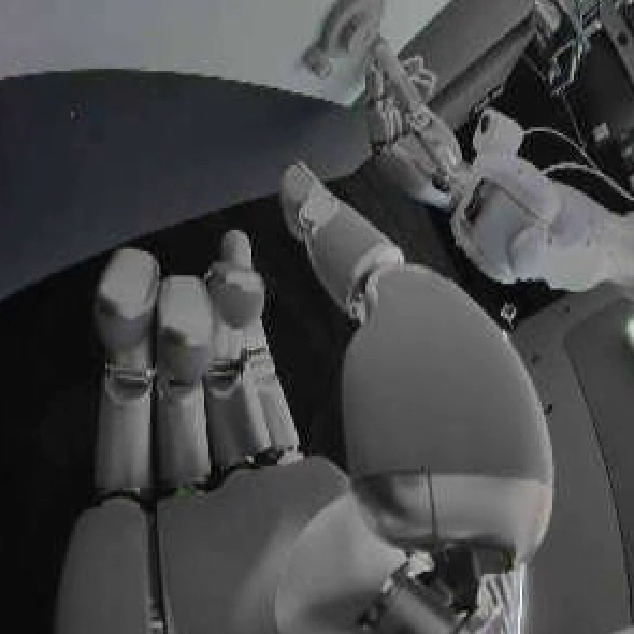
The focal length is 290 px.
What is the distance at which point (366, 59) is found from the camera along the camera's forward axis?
10.47 inches

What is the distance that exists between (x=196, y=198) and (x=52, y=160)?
19.3cm

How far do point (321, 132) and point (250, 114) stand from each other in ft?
0.599

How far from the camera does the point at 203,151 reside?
0.235 metres

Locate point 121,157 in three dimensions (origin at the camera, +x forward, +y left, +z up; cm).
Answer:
(16.3, 13.7, 8.8)

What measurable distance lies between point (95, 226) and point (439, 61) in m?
0.554

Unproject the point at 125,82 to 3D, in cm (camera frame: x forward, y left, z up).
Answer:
(11.7, 10.5, 10.2)

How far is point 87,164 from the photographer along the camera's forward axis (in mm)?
141

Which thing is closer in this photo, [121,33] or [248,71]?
[121,33]

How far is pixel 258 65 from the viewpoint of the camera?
17.7 cm

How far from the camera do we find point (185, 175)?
0.806ft

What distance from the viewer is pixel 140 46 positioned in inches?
4.03

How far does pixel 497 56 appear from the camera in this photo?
2.279 ft

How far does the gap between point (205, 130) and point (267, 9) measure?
10.1 cm

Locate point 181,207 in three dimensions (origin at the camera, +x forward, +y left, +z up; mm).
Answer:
(295, 152, 98)

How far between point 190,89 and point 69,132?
0.268 feet

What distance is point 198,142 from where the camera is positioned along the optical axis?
0.719 feet

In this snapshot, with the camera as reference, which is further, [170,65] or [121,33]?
[170,65]

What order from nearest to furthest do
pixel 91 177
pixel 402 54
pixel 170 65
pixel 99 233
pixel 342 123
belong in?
pixel 170 65 < pixel 91 177 < pixel 99 233 < pixel 402 54 < pixel 342 123

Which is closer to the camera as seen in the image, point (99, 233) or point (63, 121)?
point (63, 121)

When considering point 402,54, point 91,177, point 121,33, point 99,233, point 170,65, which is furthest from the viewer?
point 402,54

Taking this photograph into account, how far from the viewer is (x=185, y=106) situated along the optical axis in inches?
6.69

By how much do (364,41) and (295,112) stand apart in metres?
0.113
